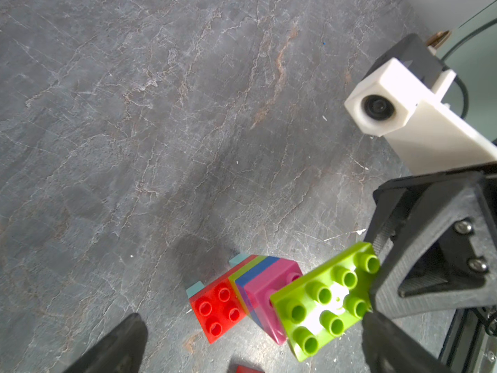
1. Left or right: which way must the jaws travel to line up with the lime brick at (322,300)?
right
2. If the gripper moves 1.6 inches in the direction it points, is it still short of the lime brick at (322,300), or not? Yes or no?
No.
